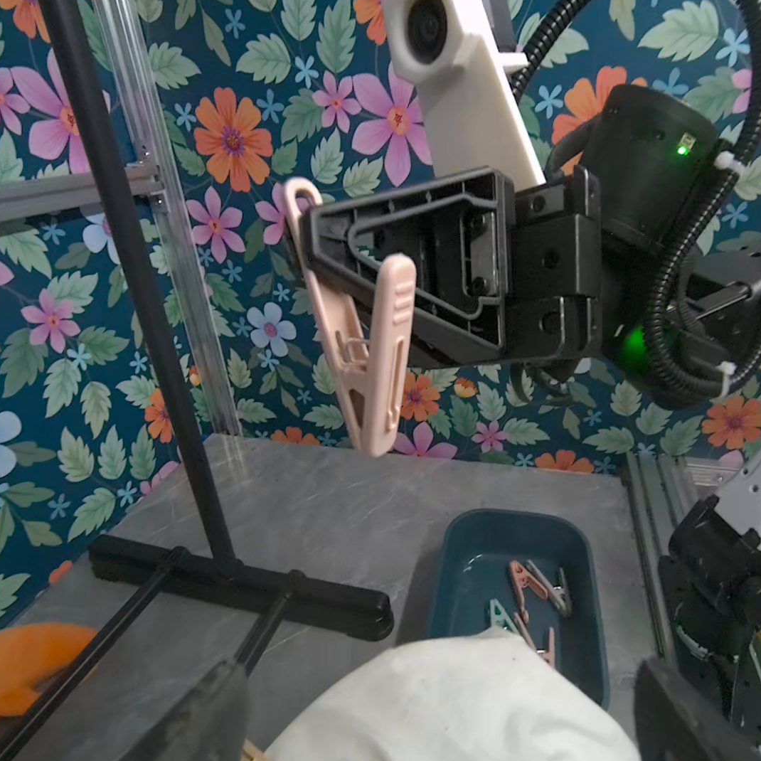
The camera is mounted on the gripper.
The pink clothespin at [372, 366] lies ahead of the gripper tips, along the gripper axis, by 7 centimetres.
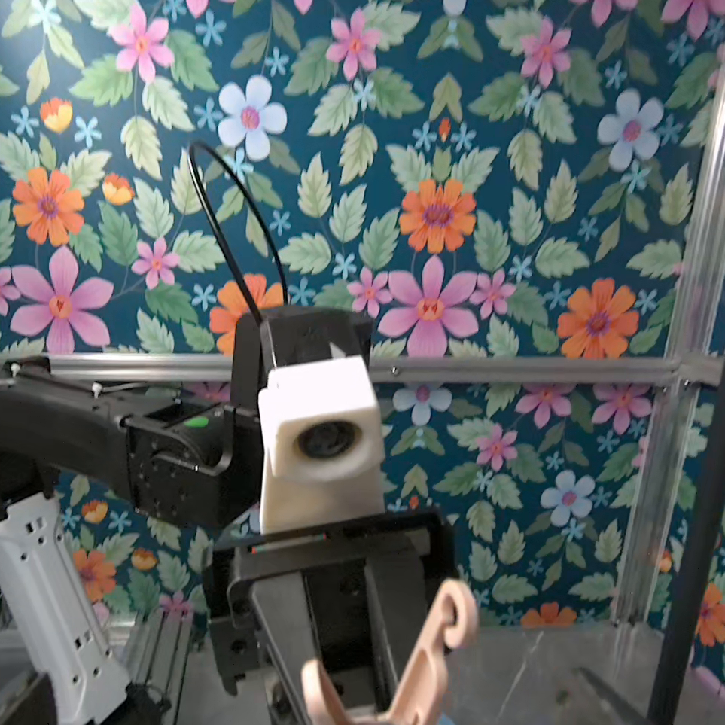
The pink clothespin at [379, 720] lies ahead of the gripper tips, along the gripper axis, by 2 centimetres.
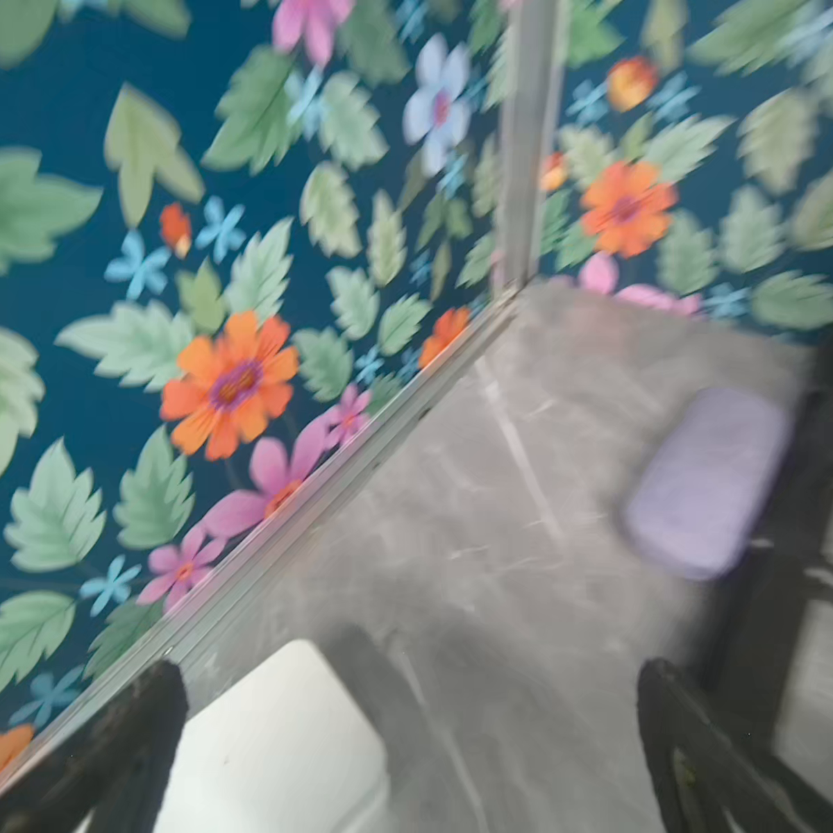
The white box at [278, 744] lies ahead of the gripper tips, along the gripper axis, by 5 centimetres.
